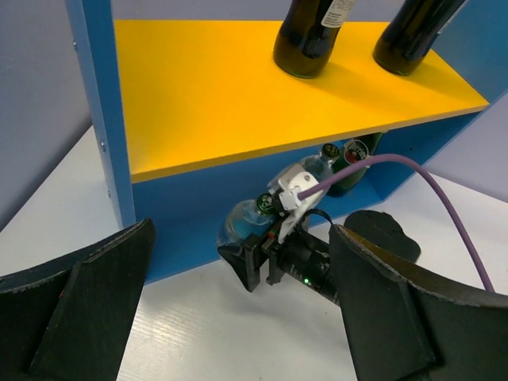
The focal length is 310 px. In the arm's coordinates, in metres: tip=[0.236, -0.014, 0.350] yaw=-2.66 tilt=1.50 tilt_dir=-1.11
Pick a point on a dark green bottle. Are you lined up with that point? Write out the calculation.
Dark green bottle: at (313, 23)
Going straight down, the gripper lands at: (179, 345)
Error right in the picture ≈ 0.064 m
Error up in the picture ≈ 0.241 m
Picture right, in the arm's axes = (cos(yaw), sin(yaw)) = (cos(-2.66), sin(-2.66)) = (-0.886, -0.463)
Picture up, in the arm's axes = (-sin(yaw), cos(yaw)) = (0.463, -0.886)
Move = error right × picture right + error up × picture up = 0.064 × (-0.886, -0.463) + 0.241 × (0.463, -0.886) = (0.055, -0.243) m
New position = tip + move = (0.236, -0.014) + (0.055, -0.243) = (0.291, -0.257) m
Length of the move = √(0.055² + (-0.243)²) = 0.249 m
Lined up (within 0.02 m)? 0.249 ≥ 0.02, so no
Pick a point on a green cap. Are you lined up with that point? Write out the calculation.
Green cap: at (263, 202)
Going straight down, the gripper lands at: (179, 345)
Error right in the picture ≈ 0.059 m
Error up in the picture ≈ 0.121 m
Picture right, in the arm's axes = (cos(yaw), sin(yaw)) = (cos(-2.66), sin(-2.66)) = (-0.886, -0.463)
Picture up, in the arm's axes = (-sin(yaw), cos(yaw)) = (0.463, -0.886)
Move = error right × picture right + error up × picture up = 0.059 × (-0.886, -0.463) + 0.121 × (0.463, -0.886) = (0.004, -0.135) m
New position = tip + move = (0.236, -0.014) + (0.004, -0.135) = (0.240, -0.149) m
Length of the move = √(0.004² + (-0.135)²) = 0.135 m
Lined up (within 0.02 m)? 0.135 ≥ 0.02, so no
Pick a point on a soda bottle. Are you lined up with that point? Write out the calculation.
Soda bottle: at (251, 216)
Going straight down, the gripper lands at: (179, 345)
Error right in the picture ≈ 0.051 m
Error up in the picture ≈ 0.118 m
Picture right, in the arm's axes = (cos(yaw), sin(yaw)) = (cos(-2.66), sin(-2.66)) = (-0.886, -0.463)
Picture up, in the arm's axes = (-sin(yaw), cos(yaw)) = (0.463, -0.886)
Move = error right × picture right + error up × picture up = 0.051 × (-0.886, -0.463) + 0.118 × (0.463, -0.886) = (0.009, -0.128) m
New position = tip + move = (0.236, -0.014) + (0.009, -0.128) = (0.245, -0.142) m
Length of the move = √(0.009² + (-0.128)²) = 0.128 m
Lined up (within 0.02 m)? 0.128 ≥ 0.02, so no
